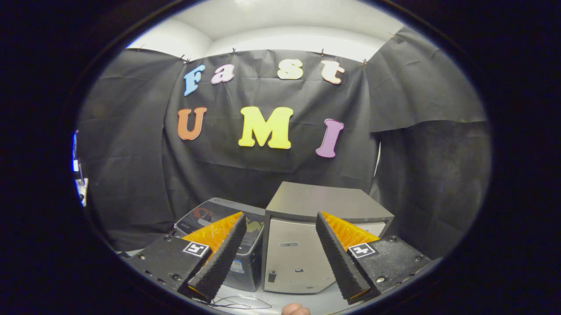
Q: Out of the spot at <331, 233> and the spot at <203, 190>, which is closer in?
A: The spot at <331, 233> is closer.
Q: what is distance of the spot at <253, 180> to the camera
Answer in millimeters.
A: 542 millimetres, roughly.
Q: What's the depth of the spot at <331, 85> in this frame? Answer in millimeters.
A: Roughly 444 millimetres from the viewpoint.
